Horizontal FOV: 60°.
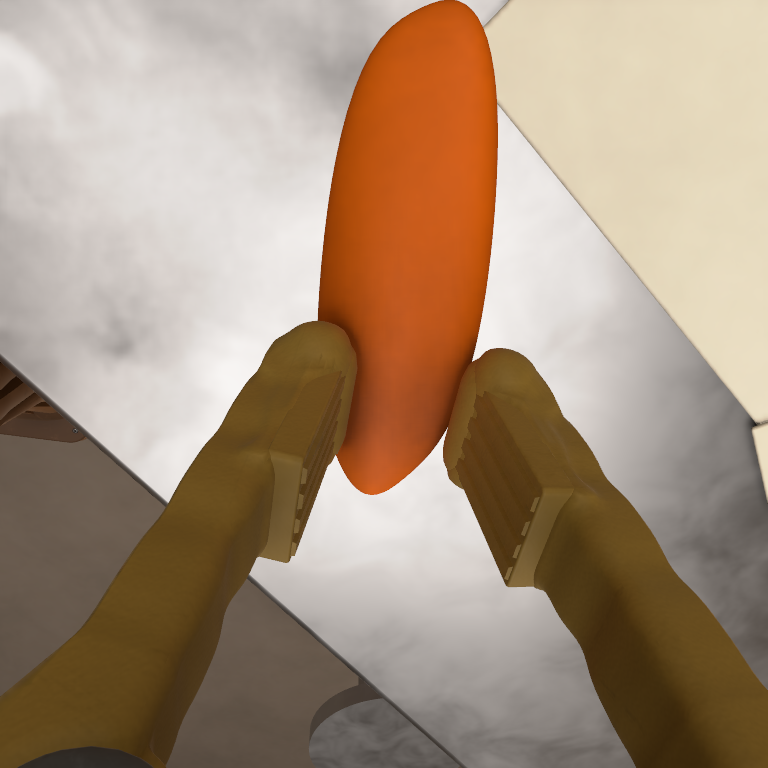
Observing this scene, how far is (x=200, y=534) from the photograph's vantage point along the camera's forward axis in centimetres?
8.2

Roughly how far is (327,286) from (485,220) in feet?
0.11

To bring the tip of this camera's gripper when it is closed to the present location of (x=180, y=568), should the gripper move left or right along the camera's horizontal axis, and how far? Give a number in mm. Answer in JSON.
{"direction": "left", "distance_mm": 27}

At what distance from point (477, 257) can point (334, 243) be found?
0.03 meters

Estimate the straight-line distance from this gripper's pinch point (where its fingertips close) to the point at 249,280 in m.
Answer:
0.18

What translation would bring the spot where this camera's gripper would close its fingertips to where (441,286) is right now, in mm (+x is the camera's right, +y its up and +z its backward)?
(7, 21, 18)

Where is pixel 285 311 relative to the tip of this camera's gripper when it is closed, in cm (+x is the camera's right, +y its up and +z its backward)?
(-4.9, 3.6, -16.7)

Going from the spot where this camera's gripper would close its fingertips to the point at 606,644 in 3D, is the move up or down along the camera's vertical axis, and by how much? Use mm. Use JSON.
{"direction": "down", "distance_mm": 32}

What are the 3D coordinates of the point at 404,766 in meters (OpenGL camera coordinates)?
(0.034, -0.628, -1.080)

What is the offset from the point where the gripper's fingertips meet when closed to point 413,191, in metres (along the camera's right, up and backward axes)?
(0.001, 0.036, 0.025)

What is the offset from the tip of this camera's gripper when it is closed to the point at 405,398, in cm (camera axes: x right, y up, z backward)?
(0.1, 0.0, 0.7)

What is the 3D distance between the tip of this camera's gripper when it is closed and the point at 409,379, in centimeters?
1.0

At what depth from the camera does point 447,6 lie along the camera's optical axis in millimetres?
106

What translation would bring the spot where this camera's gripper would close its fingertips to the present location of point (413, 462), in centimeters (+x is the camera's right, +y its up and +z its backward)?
(0.3, -1.4, -0.5)

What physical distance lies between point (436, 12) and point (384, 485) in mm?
91

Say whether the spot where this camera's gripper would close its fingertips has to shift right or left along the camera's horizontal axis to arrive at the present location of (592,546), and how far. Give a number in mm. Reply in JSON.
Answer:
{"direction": "right", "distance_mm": 27}

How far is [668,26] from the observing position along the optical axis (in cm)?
24.6

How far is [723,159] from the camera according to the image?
27.2cm

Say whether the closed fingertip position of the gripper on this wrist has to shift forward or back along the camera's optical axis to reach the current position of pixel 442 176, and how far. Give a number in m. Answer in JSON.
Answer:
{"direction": "back", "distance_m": 0.026}

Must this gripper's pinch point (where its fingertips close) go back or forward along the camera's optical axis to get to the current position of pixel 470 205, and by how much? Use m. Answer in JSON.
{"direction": "back", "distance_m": 0.023}
